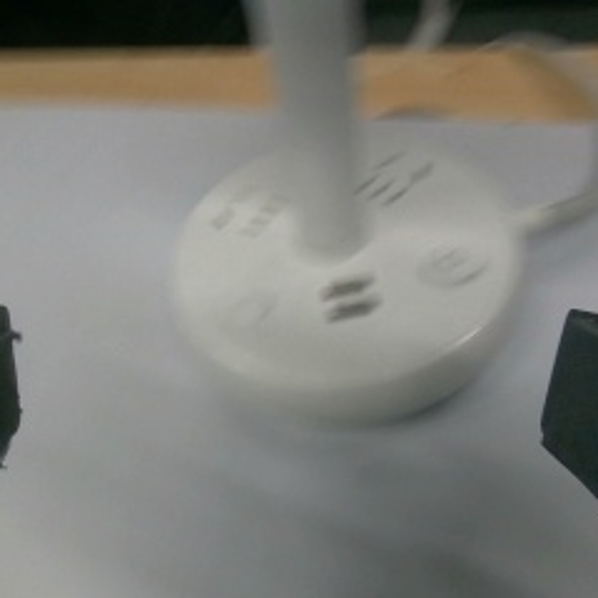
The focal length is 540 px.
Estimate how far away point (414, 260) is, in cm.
17.0
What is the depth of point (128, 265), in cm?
24.3
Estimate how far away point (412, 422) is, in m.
0.17
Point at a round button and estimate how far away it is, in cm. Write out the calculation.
Position in the image: (454, 265)
Endpoints: (422, 265), (484, 265)
Size in the image = 484 − 422 = 62 px
Actual size ≈ 1.8 cm
Depth = focal length × actual size / size in the image = 540 × 1.8 / 62 = 15.7 cm
